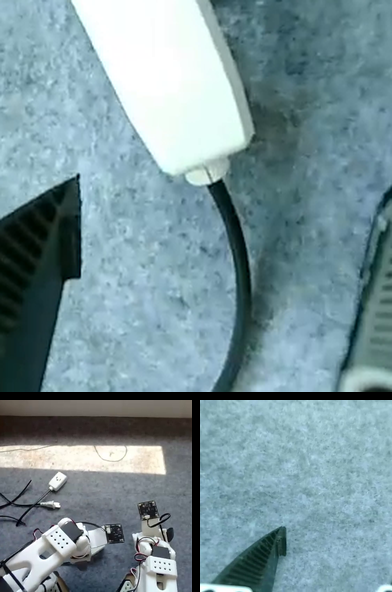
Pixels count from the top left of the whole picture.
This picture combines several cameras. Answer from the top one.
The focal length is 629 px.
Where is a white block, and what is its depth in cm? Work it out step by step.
Pixel: (151, 28)
Endpoints: (103, 66), (216, 15)
Span in the image = √((216 − 103)² + (66 − 15)²) = 124 px
Actual span ≈ 2.2 cm
Distance from the camera = focal length × actual span ÷ span in the image = 629 × 2.2 ÷ 124 = 11.2 cm
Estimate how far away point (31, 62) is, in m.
0.140
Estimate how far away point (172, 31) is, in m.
0.107
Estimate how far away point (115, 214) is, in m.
0.152
